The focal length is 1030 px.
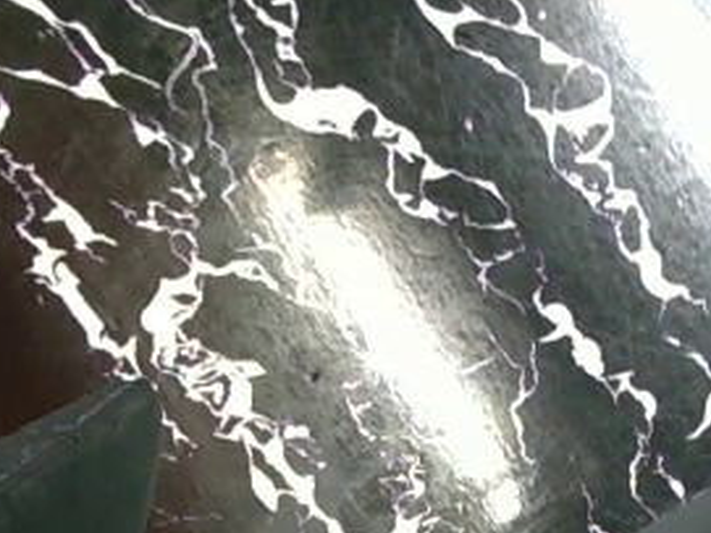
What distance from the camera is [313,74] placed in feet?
1.030

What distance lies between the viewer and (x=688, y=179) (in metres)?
0.312

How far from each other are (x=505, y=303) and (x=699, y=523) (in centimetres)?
10.5

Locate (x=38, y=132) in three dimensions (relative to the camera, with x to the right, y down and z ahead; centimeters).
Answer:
(-9.6, -4.1, 32.4)

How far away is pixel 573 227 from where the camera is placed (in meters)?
0.318

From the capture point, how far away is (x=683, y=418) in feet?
1.083

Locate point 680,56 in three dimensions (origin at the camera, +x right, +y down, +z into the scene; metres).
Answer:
(0.099, -0.064, 0.304)

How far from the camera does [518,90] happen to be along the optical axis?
310 mm

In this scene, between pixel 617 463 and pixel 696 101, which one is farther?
pixel 617 463

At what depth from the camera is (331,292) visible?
0.329m

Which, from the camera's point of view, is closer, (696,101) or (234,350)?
(696,101)

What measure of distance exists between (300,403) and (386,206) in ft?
0.234

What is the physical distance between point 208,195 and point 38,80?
0.061 metres

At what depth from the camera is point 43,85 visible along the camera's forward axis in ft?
1.052

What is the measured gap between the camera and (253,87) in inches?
12.44

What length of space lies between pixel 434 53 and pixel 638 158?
71mm

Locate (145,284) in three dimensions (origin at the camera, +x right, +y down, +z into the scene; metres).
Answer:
(-0.066, 0.006, 0.333)

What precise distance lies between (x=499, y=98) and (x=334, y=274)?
0.076 meters

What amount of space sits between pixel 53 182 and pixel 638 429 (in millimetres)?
203

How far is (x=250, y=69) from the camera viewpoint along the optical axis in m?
0.315
